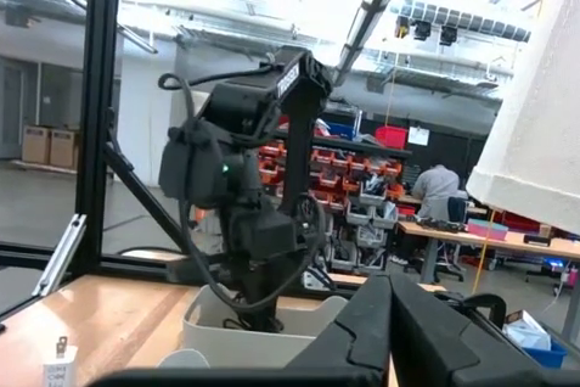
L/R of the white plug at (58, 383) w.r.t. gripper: left
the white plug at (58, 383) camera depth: 374 millimeters
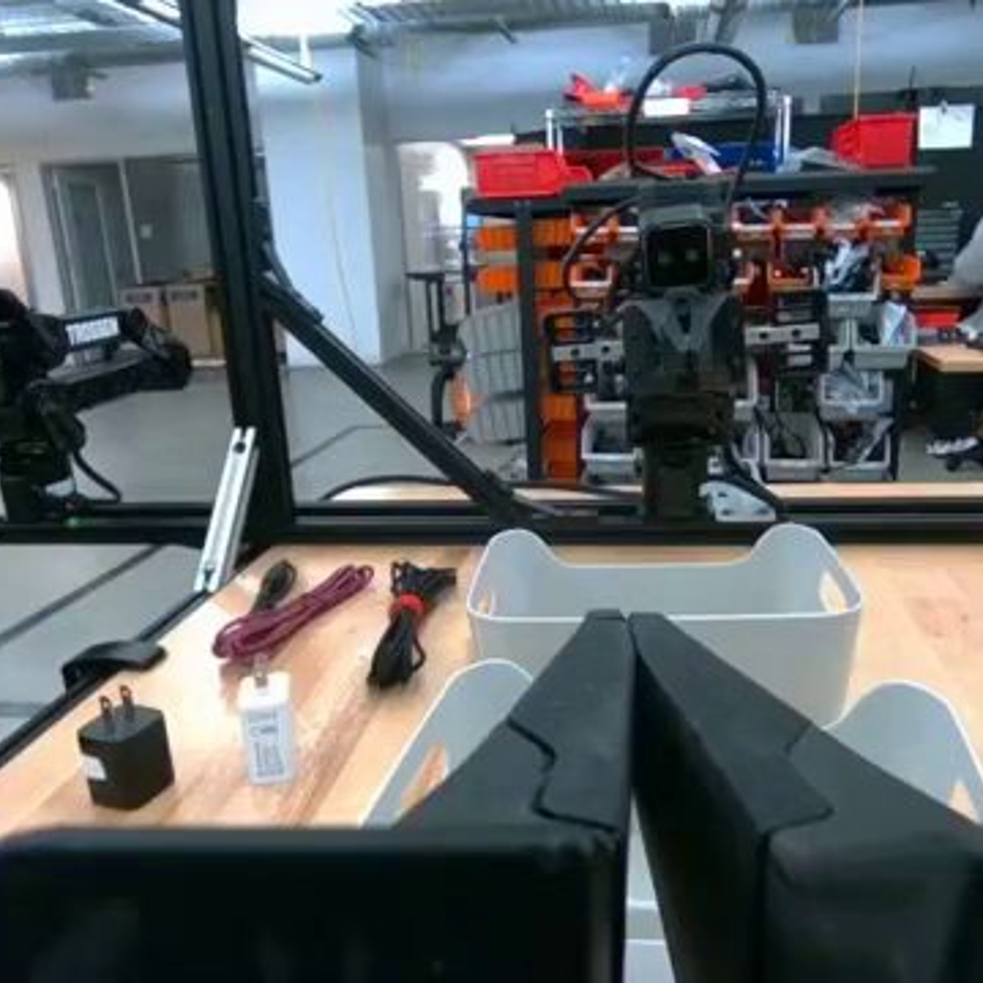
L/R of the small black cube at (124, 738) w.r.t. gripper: left
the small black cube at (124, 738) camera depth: 417 millimeters
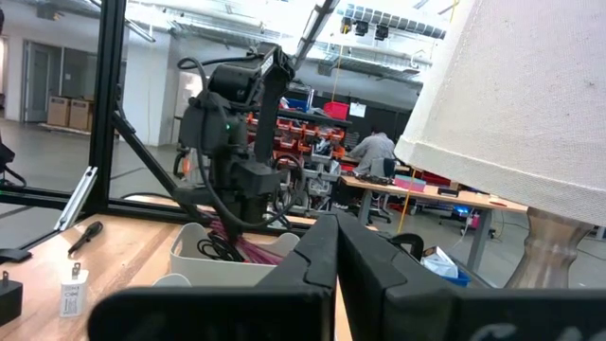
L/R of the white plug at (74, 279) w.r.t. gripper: left
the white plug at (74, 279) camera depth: 372 millimeters
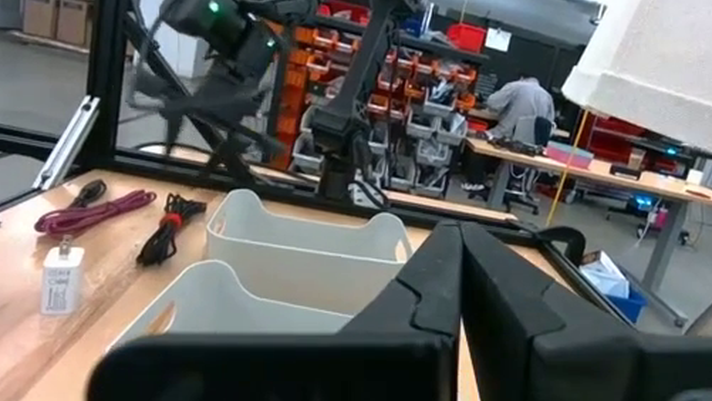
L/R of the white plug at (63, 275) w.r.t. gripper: left
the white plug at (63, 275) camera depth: 370 millimeters
